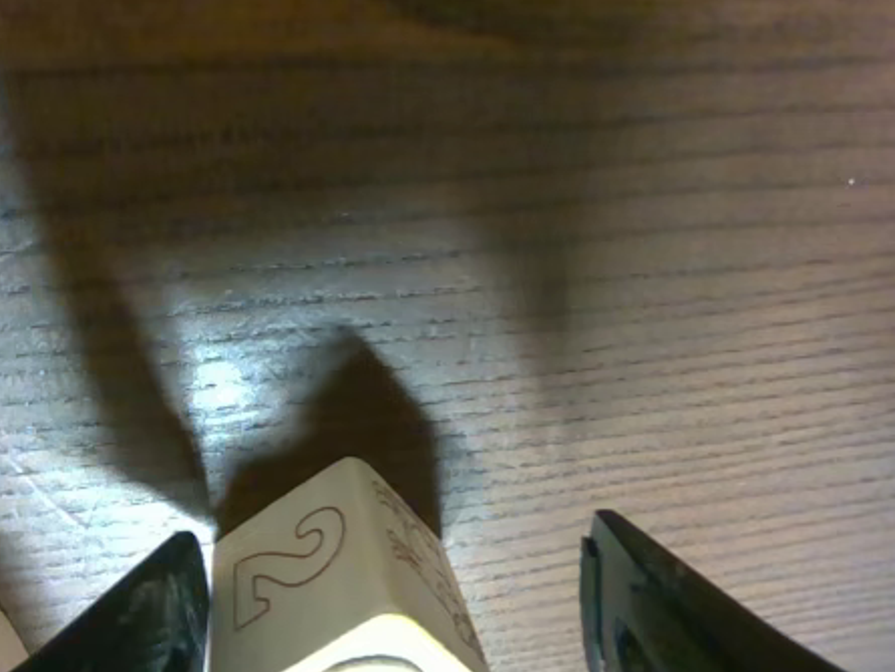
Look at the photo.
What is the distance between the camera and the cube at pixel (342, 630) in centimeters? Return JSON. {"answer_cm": 8.0}
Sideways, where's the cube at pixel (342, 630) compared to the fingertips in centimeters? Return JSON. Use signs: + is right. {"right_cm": -0.4}
